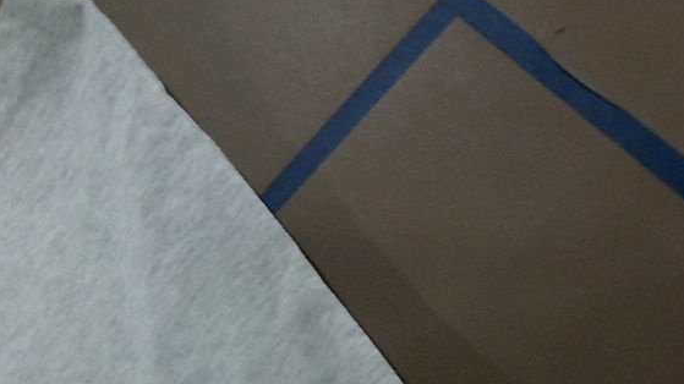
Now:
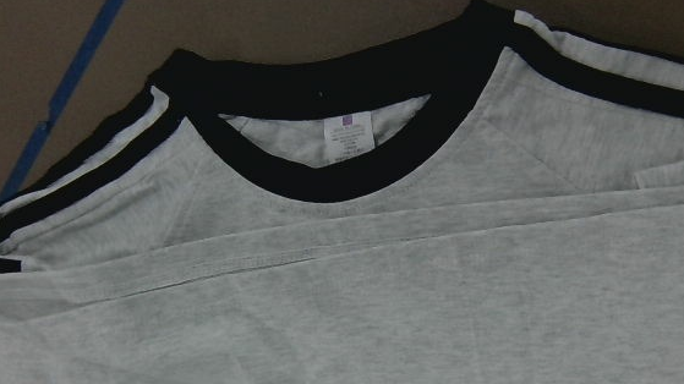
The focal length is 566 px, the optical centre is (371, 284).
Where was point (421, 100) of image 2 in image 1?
out of view
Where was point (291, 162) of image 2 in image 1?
out of view
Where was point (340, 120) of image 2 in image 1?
out of view
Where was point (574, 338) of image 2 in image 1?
out of view
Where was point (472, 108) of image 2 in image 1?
out of view
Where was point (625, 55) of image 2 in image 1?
out of view
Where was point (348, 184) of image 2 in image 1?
out of view
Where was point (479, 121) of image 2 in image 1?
out of view
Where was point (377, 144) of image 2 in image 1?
out of view
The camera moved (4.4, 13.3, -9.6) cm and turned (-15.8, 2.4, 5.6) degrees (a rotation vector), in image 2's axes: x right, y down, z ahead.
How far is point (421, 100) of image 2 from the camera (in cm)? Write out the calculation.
Match in image 1: out of view, so can't triangulate
Depth ≈ 28.5 cm
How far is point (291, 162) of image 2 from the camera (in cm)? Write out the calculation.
Match in image 1: out of view, so can't triangulate
Depth ≈ 30.7 cm
